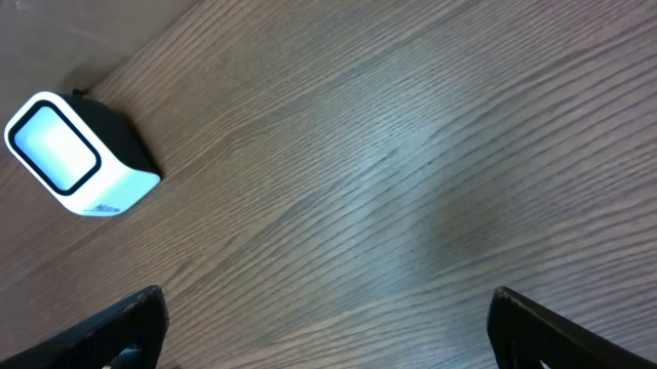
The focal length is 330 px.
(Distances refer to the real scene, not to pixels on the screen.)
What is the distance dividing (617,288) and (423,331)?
0.158 meters

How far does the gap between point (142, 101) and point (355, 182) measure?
0.908 feet

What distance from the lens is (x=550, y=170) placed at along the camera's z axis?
0.275 meters

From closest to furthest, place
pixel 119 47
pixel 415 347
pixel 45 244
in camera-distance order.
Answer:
pixel 415 347 < pixel 119 47 < pixel 45 244

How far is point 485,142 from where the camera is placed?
290mm

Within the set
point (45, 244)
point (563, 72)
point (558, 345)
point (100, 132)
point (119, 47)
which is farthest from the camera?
point (45, 244)

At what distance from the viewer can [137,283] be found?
15.86 inches

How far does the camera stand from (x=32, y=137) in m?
0.333

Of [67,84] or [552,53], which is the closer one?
[552,53]

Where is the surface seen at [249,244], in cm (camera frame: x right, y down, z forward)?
(-8.1, 6.6, 35.7)

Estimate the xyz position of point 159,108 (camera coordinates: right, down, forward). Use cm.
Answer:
(-19.5, -8.8, 38.9)

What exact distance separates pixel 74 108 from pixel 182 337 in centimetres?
27.4

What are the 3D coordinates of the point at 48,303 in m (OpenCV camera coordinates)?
(-0.375, 0.164, 0.447)

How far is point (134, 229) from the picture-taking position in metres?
0.402

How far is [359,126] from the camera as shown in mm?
321

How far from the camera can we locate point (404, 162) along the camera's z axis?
31.0 centimetres

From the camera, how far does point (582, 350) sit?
2.41 inches

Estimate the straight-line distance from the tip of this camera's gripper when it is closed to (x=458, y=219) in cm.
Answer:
23.4

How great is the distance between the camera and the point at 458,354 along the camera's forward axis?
0.977 ft

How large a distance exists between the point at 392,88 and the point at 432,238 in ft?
0.471

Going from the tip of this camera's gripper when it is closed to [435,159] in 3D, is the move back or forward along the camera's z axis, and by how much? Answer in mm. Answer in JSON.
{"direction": "forward", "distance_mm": 207}

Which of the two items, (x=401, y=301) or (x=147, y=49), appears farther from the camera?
(x=147, y=49)

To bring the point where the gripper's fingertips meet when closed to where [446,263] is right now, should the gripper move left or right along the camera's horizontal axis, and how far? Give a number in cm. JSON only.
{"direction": "right", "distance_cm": 10.9}

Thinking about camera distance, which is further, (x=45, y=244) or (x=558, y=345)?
(x=45, y=244)

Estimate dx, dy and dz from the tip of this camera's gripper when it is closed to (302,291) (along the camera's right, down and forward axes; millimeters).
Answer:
(-24, 76, 246)

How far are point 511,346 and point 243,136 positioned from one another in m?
0.319

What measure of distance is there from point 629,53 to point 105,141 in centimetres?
47.1
